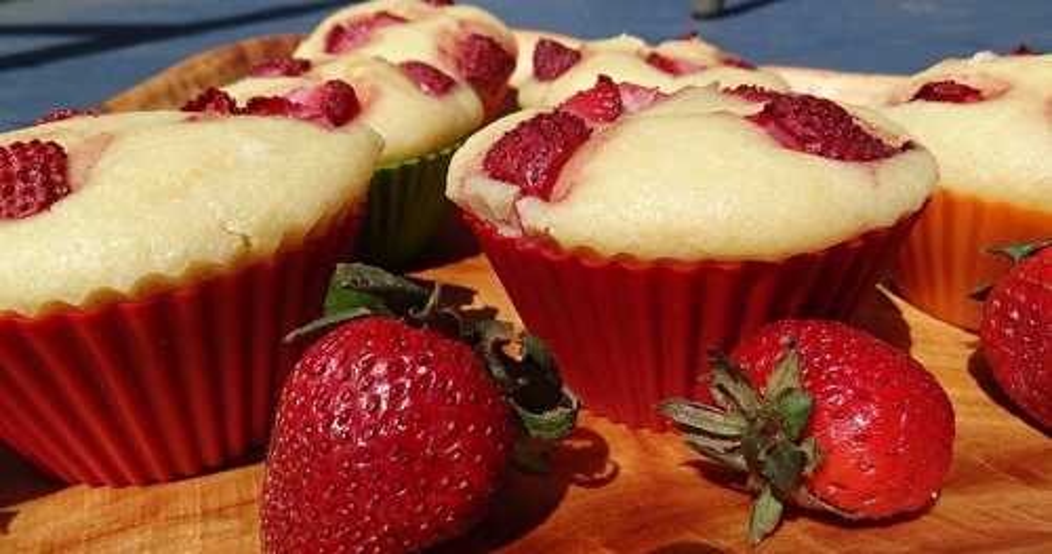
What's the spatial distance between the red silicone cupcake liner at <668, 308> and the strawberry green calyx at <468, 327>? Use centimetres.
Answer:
3.9 centimetres or so.
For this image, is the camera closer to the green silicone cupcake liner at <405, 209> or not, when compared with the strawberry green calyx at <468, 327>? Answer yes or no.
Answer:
no
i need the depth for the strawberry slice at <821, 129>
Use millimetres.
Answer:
Estimated at 271 millimetres.
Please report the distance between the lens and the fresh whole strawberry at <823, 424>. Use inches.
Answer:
Around 9.6 inches.
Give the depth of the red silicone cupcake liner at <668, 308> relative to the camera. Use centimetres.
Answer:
I'd say 27.3 centimetres.
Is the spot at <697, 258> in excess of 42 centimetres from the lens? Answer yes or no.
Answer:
no
